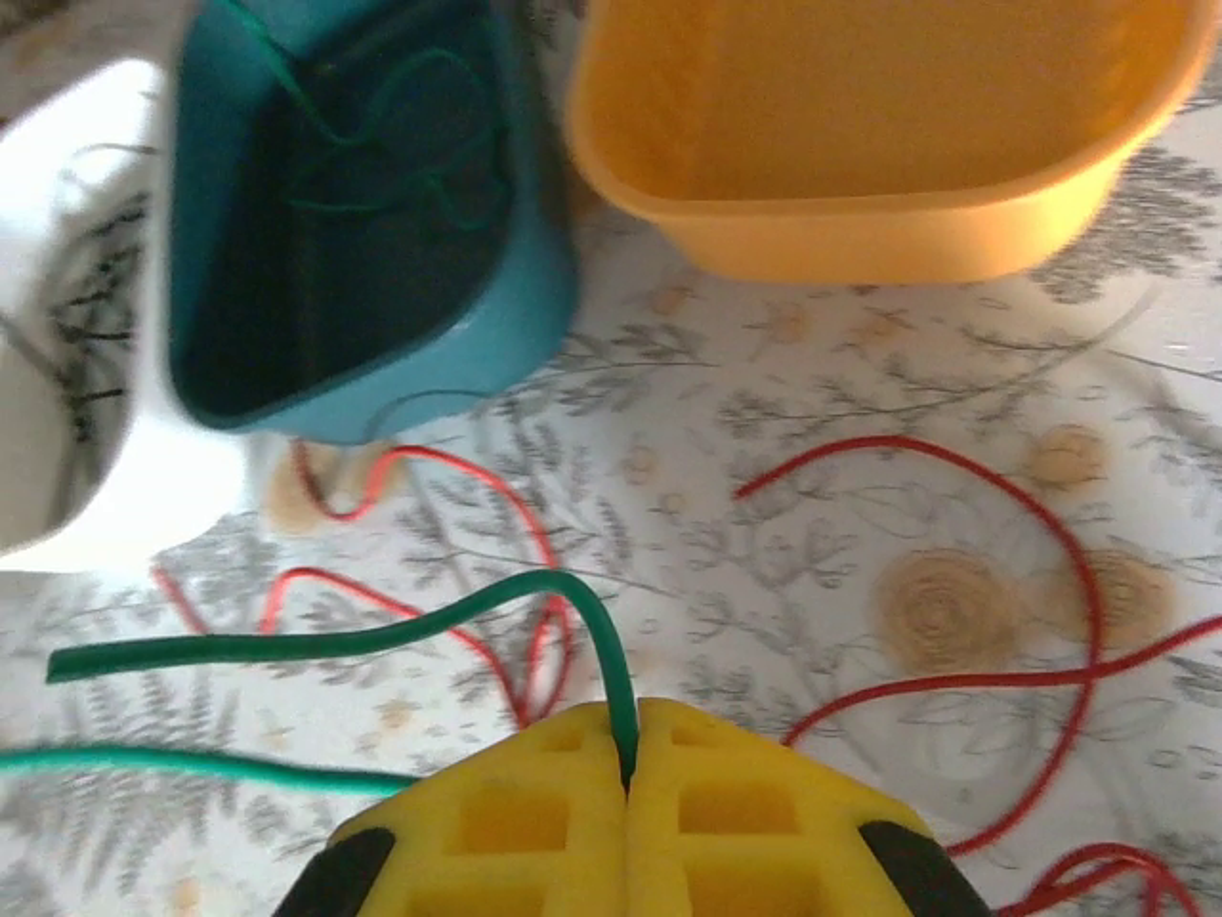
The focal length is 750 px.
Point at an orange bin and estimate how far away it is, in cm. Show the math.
Position in the image: (860, 211)
Edge pixels: (569, 142), (1148, 142)
Apparent size = 1148 - 569 = 579 px
Actual size: about 14.7 cm
Distance from the camera = focal length * actual size / apparent size = 750 * 14.7 / 579 = 19.0 cm
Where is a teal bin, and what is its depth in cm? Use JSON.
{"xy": [535, 287], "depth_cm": 24.3}
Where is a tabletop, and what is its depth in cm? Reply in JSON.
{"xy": [764, 574], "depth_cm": 23.4}
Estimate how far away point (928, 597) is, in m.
0.214
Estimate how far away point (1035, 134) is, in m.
0.231
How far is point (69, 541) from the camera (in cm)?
28.8
